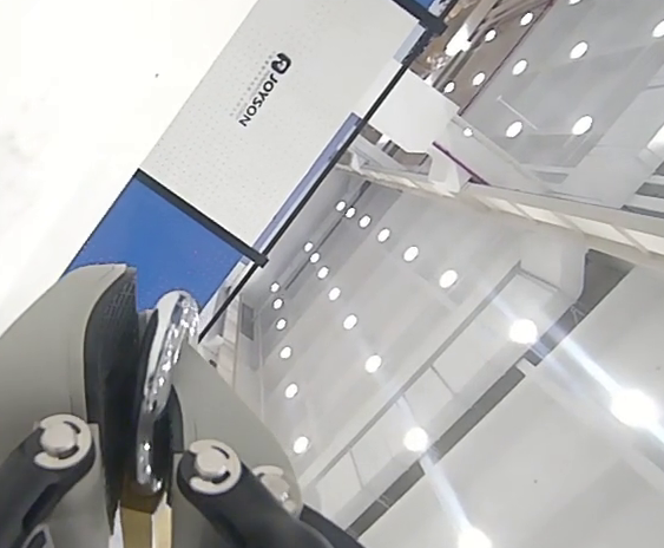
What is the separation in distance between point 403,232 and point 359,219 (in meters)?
1.152

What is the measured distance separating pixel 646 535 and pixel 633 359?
2.345 meters

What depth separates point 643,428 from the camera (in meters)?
8.369

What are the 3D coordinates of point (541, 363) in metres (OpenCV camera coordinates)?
(3.124, 1.396, 9.809)

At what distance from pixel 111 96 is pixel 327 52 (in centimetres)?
301.6

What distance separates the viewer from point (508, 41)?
13008 mm

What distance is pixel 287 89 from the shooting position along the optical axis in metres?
3.164

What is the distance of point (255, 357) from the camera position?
12.471 meters

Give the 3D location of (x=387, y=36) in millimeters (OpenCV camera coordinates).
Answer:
(260, -1193, 3141)

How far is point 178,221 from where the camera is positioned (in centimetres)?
334.0

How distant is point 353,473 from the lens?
33.171ft

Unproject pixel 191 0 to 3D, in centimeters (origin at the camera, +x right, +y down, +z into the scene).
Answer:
(-8.1, -16.3, 33.7)

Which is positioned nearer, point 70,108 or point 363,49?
point 70,108

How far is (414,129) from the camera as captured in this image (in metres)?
11.618

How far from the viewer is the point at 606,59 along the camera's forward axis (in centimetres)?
1115.5

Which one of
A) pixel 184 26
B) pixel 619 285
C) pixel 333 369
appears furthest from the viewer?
pixel 333 369

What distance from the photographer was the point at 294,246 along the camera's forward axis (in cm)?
1263.5

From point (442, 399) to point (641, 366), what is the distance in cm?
271.9

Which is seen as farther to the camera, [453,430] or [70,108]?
[453,430]

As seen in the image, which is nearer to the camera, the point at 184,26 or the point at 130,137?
the point at 184,26

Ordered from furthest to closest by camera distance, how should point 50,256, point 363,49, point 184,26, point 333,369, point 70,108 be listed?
point 333,369 → point 363,49 → point 50,256 → point 184,26 → point 70,108

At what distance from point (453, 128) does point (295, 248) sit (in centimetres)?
371.6

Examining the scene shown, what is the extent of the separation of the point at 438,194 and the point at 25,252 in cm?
1213.7
